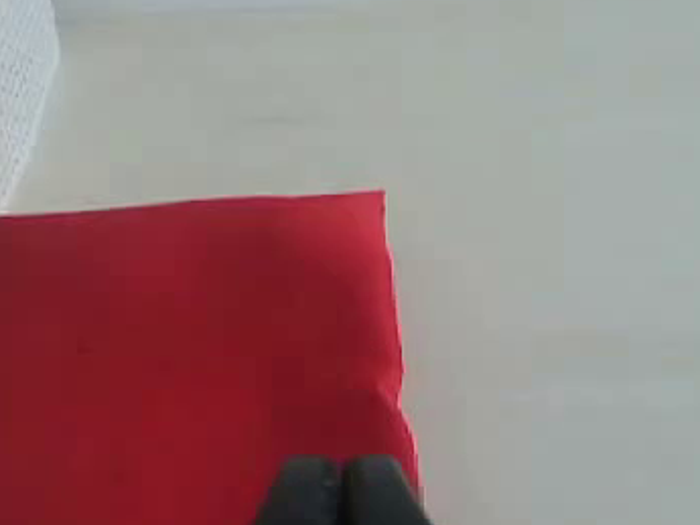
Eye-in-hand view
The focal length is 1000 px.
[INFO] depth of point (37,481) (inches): 14.0
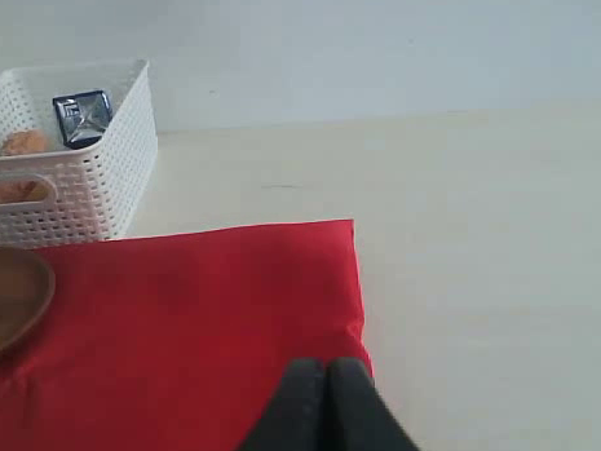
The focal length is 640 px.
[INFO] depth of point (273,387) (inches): 14.1
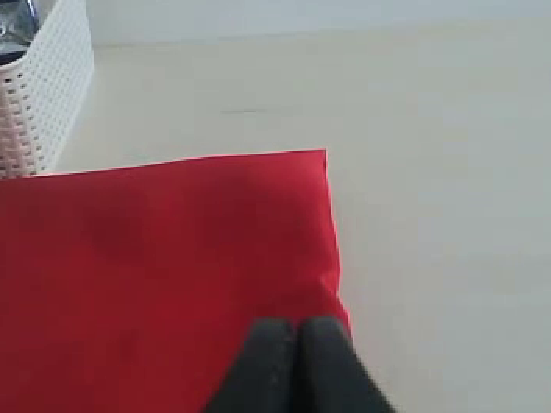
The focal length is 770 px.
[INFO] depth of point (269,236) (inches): 16.1
